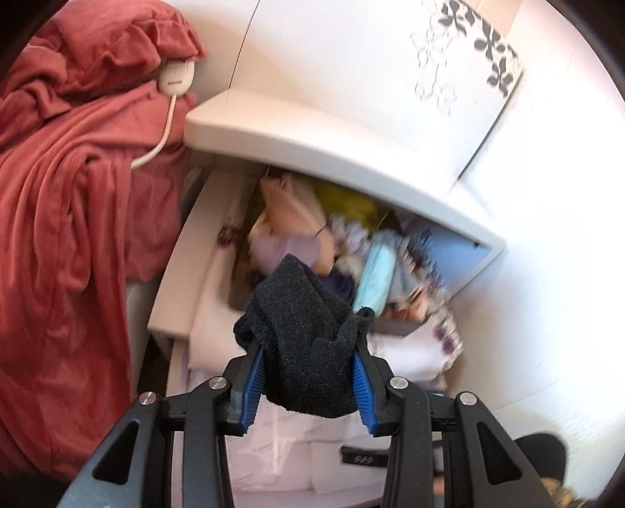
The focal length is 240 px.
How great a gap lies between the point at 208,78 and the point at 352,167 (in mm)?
333

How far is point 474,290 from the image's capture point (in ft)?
1.384

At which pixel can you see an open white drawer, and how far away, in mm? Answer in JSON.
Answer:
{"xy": [313, 438], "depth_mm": 309}

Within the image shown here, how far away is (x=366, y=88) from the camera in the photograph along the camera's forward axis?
1.119 ft

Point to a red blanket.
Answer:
(66, 235)

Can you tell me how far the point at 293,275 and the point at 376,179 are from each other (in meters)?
0.190

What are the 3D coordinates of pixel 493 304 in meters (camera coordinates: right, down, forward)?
(0.366, 0.067, 0.369)

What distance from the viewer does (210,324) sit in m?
0.256

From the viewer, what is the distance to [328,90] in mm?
347

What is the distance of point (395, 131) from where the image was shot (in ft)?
1.341

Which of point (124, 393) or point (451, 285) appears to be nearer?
point (124, 393)

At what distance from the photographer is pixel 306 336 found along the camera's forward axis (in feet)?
0.347

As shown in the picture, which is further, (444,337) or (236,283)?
(444,337)

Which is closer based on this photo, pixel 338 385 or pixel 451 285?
pixel 338 385

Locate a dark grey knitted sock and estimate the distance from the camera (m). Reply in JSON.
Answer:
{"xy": [305, 332], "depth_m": 0.107}

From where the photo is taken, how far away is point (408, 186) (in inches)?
10.32

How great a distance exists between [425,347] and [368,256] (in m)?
0.183

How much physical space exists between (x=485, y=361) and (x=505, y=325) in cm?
8.2

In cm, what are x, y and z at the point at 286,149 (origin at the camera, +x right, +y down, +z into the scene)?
(-2.3, -12.3, 22.1)

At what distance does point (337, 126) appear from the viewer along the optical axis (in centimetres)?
32.3
